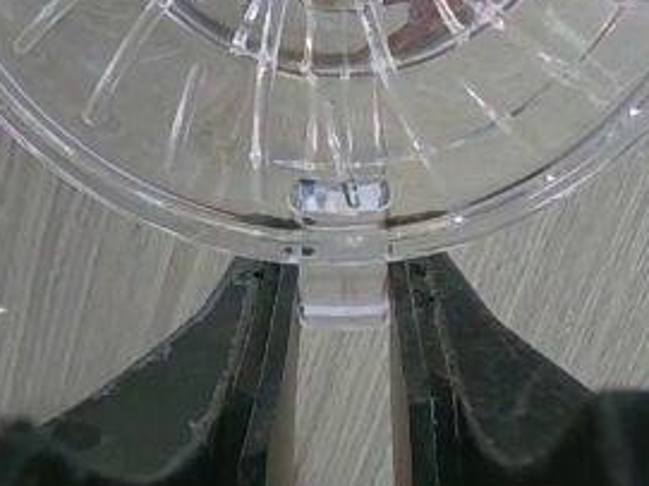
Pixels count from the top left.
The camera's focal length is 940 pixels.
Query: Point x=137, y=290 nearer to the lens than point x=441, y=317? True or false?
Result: False.
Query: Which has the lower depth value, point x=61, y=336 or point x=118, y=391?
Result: point x=118, y=391
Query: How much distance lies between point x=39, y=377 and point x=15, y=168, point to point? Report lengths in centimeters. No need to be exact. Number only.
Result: 8
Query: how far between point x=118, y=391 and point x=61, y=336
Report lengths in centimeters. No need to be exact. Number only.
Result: 29
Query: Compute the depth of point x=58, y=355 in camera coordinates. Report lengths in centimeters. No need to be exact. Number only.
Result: 37
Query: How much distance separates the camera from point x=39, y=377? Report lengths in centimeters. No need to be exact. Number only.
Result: 37
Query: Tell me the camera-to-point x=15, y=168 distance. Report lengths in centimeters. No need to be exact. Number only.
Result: 34
